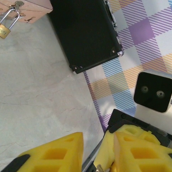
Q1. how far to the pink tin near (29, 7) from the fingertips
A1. About 38.3 cm.

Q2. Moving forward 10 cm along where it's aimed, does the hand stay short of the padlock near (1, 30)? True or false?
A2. True.

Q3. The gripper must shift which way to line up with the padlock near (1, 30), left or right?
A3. Pretty sure it's left.

